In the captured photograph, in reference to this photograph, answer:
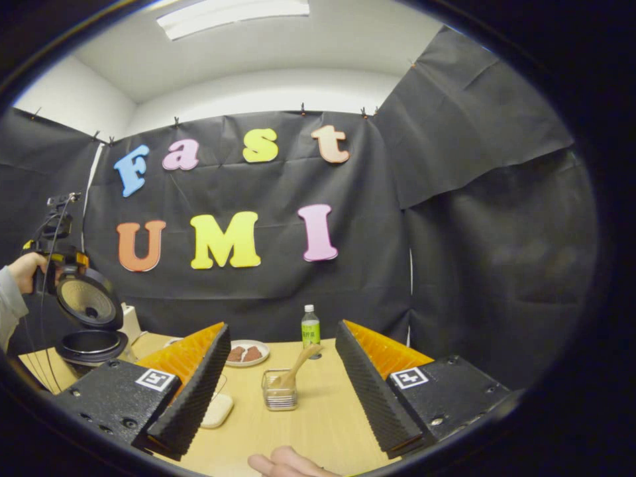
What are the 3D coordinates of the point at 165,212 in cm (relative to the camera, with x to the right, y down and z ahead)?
(-79.2, -16.6, 90.7)

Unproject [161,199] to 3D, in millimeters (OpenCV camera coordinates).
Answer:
(-832, -255, 903)

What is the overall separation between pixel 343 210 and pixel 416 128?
24.47 inches

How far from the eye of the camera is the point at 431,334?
32.14 inches

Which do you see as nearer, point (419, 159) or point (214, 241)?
point (419, 159)

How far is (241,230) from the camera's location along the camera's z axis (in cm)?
99.3

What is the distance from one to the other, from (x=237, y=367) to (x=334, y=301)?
1.911ft

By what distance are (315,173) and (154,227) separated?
0.919 meters

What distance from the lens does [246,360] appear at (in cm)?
57.3

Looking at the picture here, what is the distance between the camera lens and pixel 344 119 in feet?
3.767

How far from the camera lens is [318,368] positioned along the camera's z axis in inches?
21.55

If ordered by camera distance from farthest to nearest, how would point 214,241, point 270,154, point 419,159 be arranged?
1. point 270,154
2. point 214,241
3. point 419,159

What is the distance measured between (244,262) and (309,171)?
2.057 feet

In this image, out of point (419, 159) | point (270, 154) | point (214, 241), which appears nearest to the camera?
point (419, 159)

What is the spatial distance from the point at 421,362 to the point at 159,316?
45.83 inches

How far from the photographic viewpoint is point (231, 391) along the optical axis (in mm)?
386

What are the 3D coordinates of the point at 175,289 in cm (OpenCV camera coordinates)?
(-69.1, 29.2, 85.1)

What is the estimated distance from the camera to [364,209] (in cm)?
107.5

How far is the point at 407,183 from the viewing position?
3.209ft

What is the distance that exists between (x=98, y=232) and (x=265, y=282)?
1050 millimetres

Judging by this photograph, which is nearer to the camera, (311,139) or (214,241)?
(214,241)

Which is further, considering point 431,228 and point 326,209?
point 326,209

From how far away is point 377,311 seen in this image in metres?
0.988
